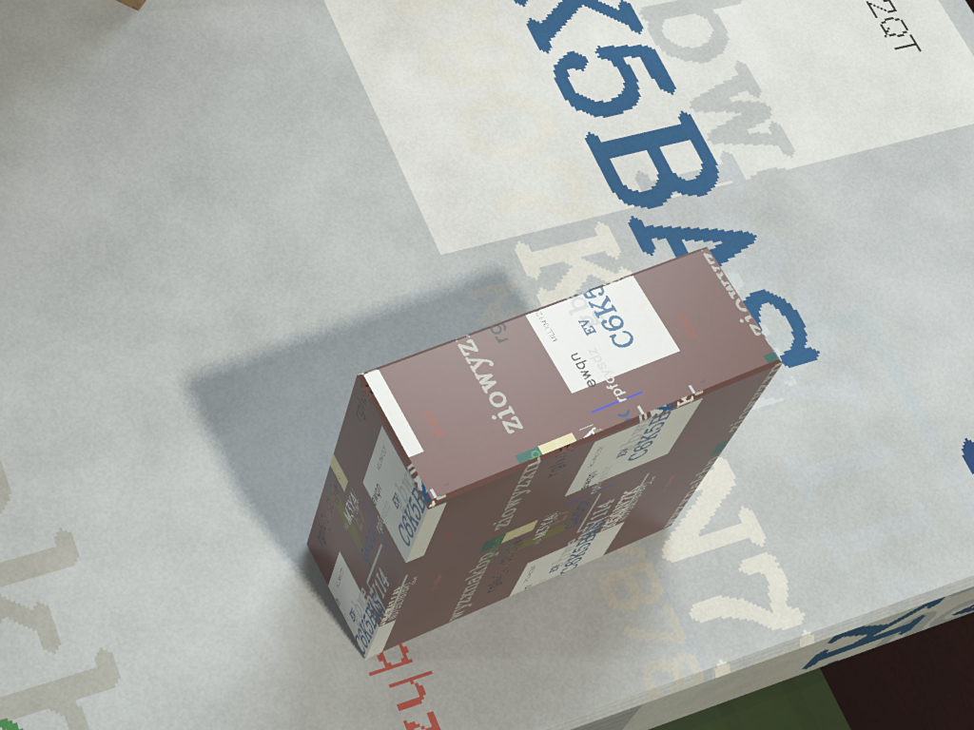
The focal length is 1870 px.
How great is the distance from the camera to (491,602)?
0.40 meters

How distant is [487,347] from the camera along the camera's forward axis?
34.3 cm

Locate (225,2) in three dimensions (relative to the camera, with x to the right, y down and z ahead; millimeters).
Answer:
(-65, -91, 468)

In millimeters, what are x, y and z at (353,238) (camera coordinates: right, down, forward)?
(-31, -30, 441)

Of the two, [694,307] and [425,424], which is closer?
[425,424]

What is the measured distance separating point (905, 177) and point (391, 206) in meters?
0.14

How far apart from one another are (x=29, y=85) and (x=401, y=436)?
16.6 centimetres

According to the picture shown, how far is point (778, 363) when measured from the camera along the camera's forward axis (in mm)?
356

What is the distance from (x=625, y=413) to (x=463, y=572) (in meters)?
0.05

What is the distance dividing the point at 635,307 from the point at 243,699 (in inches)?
4.47

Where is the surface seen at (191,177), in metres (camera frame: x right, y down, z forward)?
(-0.069, -0.044, 0.440)

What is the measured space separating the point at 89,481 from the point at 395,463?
0.09m

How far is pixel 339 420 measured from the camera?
41.6 cm

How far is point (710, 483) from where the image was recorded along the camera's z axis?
428 millimetres

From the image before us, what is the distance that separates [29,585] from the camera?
1.255 ft

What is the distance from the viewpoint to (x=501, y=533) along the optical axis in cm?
36.1

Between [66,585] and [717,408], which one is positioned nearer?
[717,408]

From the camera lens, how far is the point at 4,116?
438 millimetres

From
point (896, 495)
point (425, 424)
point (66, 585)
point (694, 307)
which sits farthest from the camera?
point (896, 495)

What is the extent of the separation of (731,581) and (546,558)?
5.0 cm

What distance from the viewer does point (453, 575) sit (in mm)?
368

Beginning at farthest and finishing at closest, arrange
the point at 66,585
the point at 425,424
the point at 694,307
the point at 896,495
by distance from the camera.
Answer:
the point at 896,495
the point at 66,585
the point at 694,307
the point at 425,424
